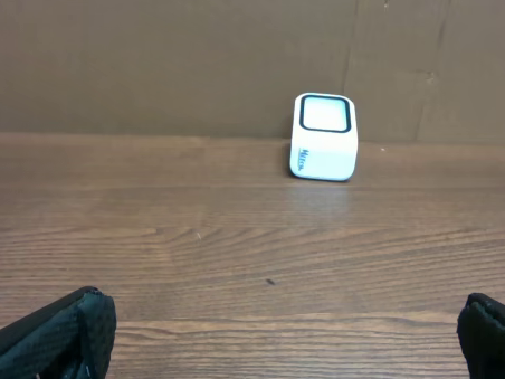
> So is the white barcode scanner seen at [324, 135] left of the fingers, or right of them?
Right.
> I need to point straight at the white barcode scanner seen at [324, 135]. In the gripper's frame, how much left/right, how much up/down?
Right 6 cm, then down 9 cm.
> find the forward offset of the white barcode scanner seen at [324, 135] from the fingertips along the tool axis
About 40 cm.
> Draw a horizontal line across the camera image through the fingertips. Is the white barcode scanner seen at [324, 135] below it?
No.
